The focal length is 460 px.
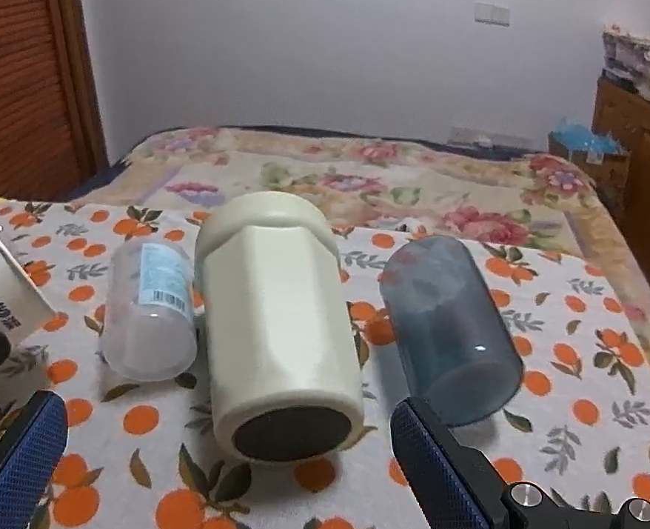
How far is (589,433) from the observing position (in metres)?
0.23

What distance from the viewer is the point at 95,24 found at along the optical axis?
6.141ft

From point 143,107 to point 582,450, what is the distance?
7.835 feet

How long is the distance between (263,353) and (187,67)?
2173mm

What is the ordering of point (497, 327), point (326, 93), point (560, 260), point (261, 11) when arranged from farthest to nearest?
point (326, 93)
point (261, 11)
point (560, 260)
point (497, 327)

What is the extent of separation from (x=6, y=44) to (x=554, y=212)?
4.659 ft

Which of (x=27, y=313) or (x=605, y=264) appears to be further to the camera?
(x=605, y=264)

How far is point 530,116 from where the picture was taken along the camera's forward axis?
200.2cm

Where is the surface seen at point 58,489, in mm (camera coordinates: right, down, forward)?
(-130, 117, 182)

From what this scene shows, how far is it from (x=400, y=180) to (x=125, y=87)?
1677 mm

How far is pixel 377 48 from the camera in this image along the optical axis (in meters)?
1.91

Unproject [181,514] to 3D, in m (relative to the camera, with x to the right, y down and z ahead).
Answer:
(-0.063, 0.120, 0.186)

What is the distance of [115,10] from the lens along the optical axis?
72.20 inches

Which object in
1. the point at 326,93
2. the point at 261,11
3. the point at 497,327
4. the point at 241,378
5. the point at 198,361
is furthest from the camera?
the point at 326,93

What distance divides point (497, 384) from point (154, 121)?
234.1 cm

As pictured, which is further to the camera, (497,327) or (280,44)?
(280,44)

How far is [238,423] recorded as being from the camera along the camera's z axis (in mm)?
179

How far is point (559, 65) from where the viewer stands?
1835mm

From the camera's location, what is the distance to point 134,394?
0.24 meters

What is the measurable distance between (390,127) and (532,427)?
2027mm

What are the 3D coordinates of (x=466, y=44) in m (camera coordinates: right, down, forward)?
(0.688, -0.987, 1.849)

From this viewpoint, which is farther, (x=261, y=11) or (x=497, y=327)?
(x=261, y=11)

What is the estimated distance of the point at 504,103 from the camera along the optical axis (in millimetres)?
1985
